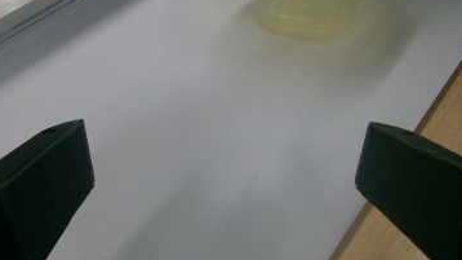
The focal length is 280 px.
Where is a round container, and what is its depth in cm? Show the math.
Pixel: (309, 9)
Edges: (257, 12), (356, 12)
Apparent size = 356 - 257 = 99 px
True size ≈ 6.9 cm
Distance from the camera = focal length × true size / apparent size = 280 × 6.9 / 99 = 19.5 cm
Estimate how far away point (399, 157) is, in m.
0.073
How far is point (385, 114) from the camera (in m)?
0.149
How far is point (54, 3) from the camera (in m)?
0.214
